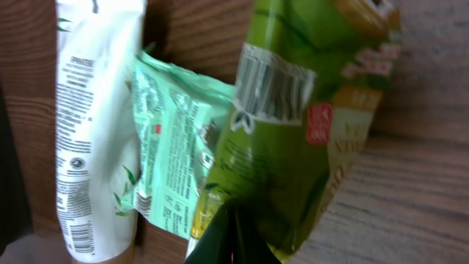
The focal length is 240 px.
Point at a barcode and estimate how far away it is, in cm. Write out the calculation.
Pixel: (274, 83)
Endpoints: (237, 76), (308, 98)
Span in pixels = √((308 - 237)² + (98 - 76)²) = 74 px
Physical span ≈ 2.3 cm
Distance from the camera = focal length × physical span / span in pixels = 240 × 2.3 / 74 = 7.5 cm
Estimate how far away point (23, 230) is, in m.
0.344
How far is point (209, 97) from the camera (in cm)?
11.3
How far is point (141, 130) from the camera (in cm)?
13.8
